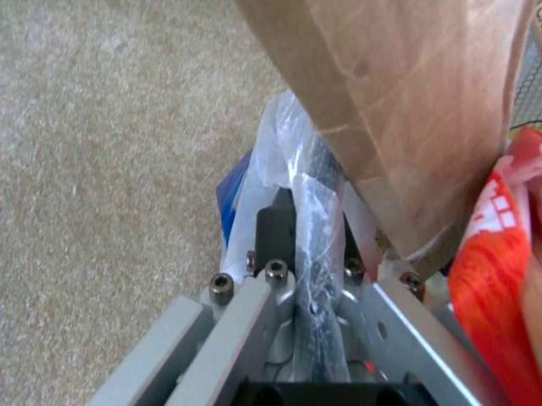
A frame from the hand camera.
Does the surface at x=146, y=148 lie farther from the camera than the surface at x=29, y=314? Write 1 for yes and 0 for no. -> 1
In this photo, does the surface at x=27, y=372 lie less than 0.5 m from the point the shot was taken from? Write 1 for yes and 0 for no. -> 1
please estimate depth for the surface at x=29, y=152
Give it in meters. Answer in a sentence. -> The z-distance from the camera to the surface at x=29, y=152 is 0.296 m.
